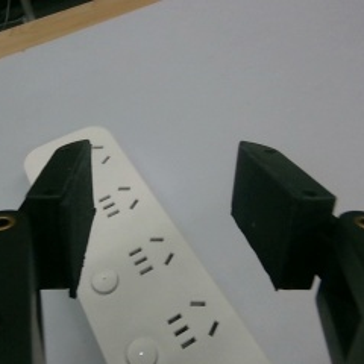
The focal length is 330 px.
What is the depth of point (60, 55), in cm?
36.6
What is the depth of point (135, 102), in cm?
31.5
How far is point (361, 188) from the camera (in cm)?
24.2
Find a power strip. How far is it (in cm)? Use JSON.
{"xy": [154, 257], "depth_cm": 18.3}
